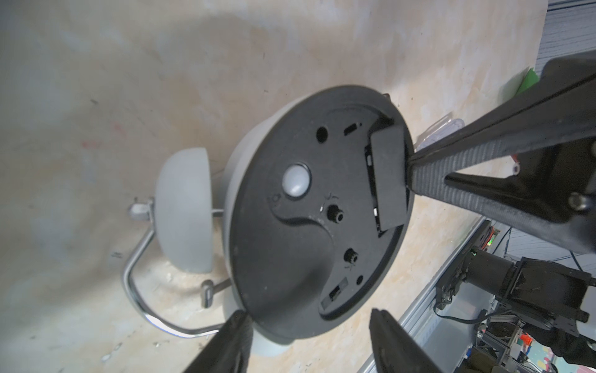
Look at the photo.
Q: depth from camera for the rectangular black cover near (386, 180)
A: approx. 4.1 in
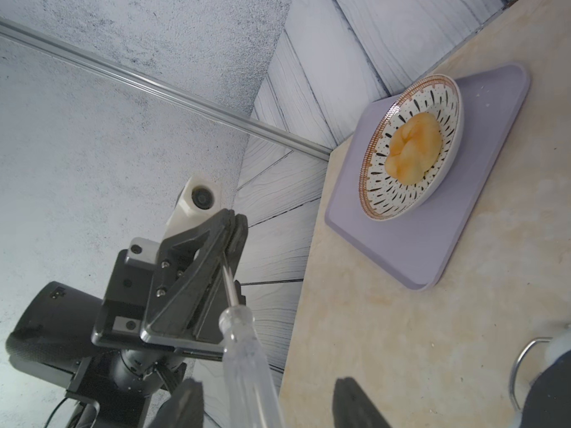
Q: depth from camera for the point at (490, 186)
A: approx. 12.3 in
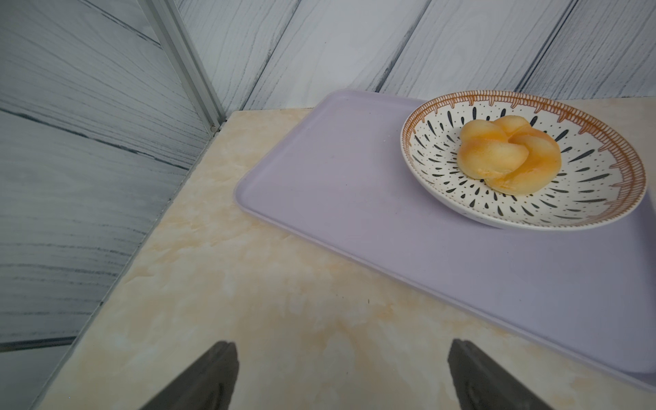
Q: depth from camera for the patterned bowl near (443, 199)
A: approx. 7.6 in
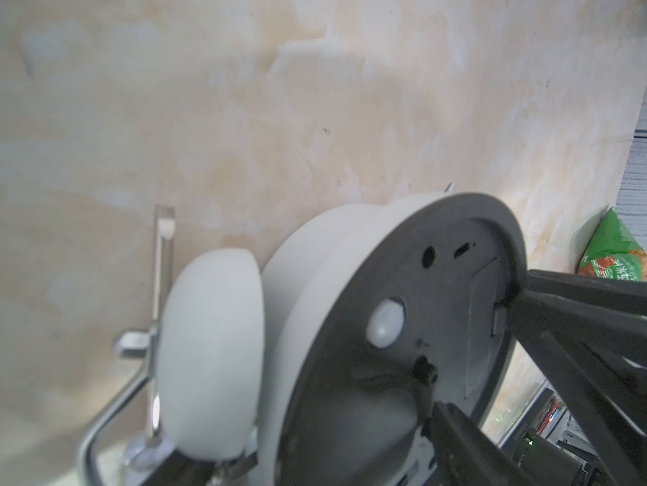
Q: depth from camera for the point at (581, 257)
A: approx. 13.5 in
